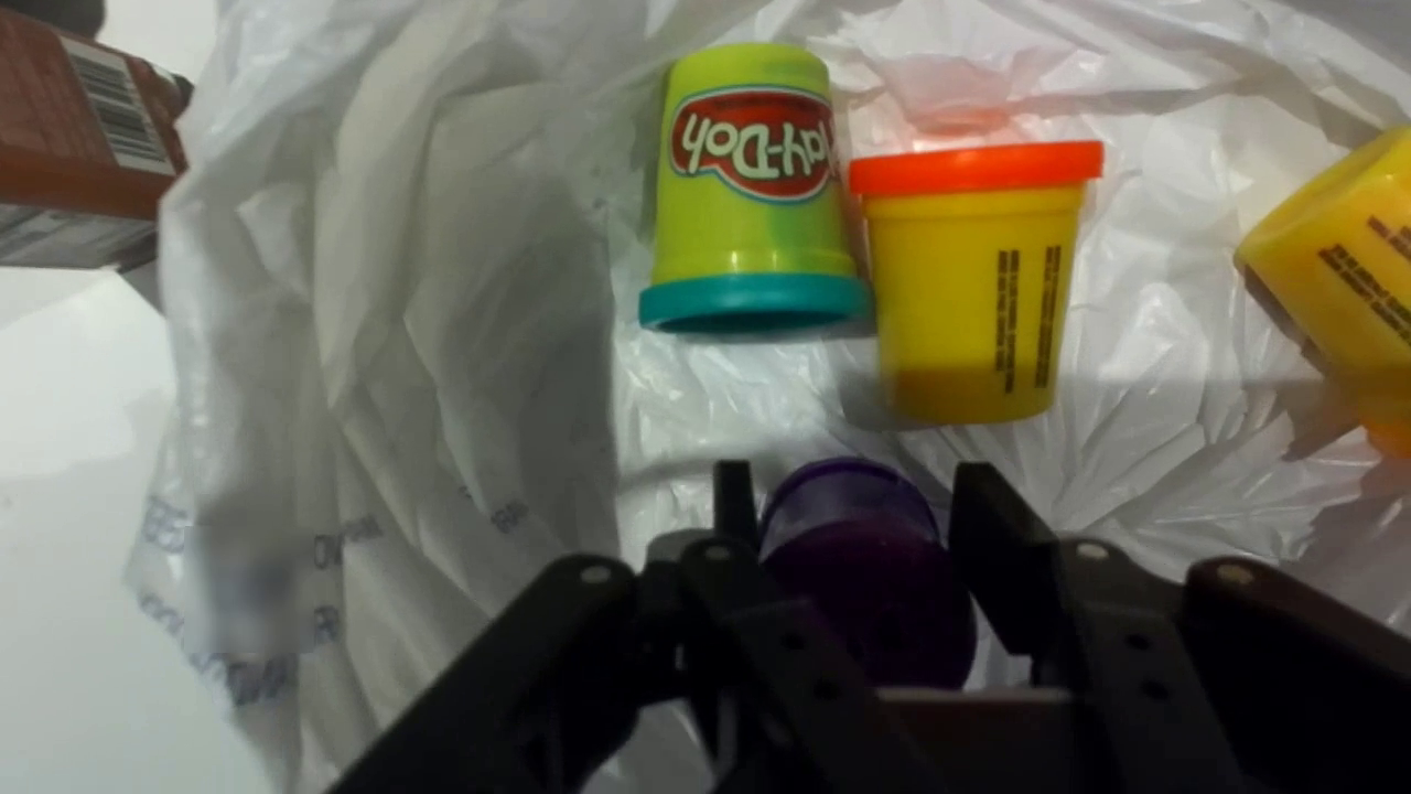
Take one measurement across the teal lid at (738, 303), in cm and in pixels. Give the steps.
Physical span ≈ 4.8 cm
Endpoints: (639, 303), (871, 303)
Span in pixels = 871 - 639 = 232 px
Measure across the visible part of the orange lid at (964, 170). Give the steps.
Physical span ≈ 4.8 cm
Endpoints: (850, 178), (1102, 161)
Span in pixels = sqrt((1102 - 850)^2 + (178 - 161)^2) = 253 px
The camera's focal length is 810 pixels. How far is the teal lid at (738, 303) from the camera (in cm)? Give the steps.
Depth = focal length * physical span / span in pixels = 810 * 4.8 / 232 = 16.8 cm
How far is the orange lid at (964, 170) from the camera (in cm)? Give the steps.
Depth = focal length * physical span / span in pixels = 810 * 4.8 / 253 = 15.4 cm
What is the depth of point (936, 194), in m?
0.15
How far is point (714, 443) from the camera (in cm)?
20.4
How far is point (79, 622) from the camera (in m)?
0.23
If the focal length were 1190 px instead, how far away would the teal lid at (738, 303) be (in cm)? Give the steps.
Depth = focal length * physical span / span in pixels = 1190 * 4.8 / 232 = 24.6 cm
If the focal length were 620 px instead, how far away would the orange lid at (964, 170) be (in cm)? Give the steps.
Depth = focal length * physical span / span in pixels = 620 * 4.8 / 253 = 11.8 cm
